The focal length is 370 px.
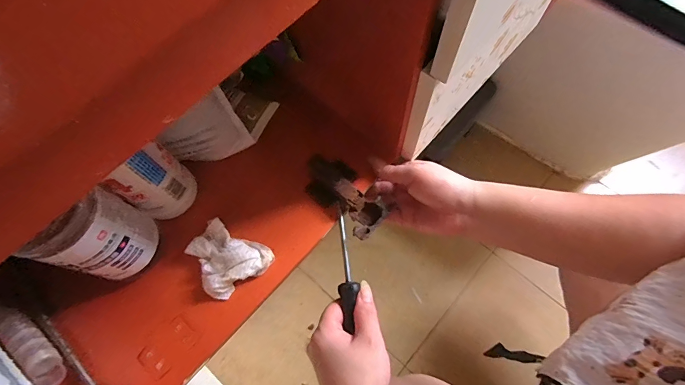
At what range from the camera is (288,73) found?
44.5 cm

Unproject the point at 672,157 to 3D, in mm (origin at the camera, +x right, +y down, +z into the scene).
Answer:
(931, -98, 1039)

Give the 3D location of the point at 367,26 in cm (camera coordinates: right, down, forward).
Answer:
(2.8, -18.6, 41.4)

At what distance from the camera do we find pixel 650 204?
0.32 metres

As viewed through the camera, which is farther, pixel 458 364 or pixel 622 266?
pixel 458 364

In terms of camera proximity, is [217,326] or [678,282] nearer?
[678,282]

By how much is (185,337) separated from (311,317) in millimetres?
465

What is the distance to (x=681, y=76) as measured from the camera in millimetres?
544

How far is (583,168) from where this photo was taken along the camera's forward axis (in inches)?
33.38

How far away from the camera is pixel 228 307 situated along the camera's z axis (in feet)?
1.22

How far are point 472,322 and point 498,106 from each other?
0.48 m

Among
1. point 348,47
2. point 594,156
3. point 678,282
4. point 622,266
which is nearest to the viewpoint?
point 678,282

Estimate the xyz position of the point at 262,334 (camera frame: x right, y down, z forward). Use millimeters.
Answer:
(-165, 292, 759)

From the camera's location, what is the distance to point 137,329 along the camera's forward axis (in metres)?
0.36

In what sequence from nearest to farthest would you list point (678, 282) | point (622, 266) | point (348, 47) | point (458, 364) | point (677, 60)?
point (678, 282)
point (622, 266)
point (348, 47)
point (677, 60)
point (458, 364)

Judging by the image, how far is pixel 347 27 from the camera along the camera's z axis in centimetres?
41.8

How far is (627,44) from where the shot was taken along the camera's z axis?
0.55 meters

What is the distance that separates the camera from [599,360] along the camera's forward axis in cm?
23.6

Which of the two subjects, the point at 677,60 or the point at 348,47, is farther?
the point at 677,60

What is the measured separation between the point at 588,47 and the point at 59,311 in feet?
2.61

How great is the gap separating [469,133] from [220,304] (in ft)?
2.46

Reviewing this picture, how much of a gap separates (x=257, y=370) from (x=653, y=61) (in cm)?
86.5
